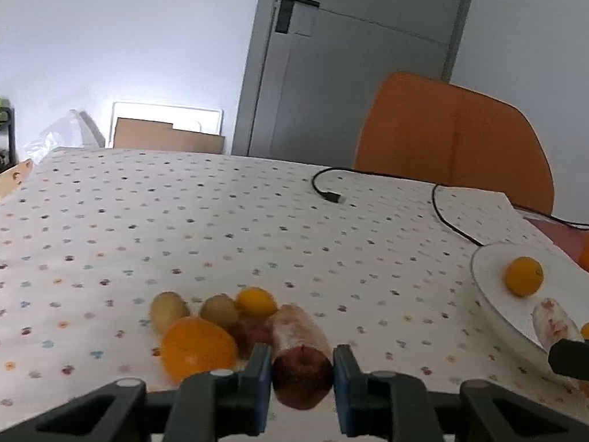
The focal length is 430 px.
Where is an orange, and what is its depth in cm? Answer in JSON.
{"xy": [196, 345], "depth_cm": 21.3}
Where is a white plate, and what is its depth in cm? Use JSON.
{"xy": [585, 299], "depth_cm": 37.8}
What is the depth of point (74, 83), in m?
1.45
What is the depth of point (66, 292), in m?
0.26
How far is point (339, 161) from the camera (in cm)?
182.5
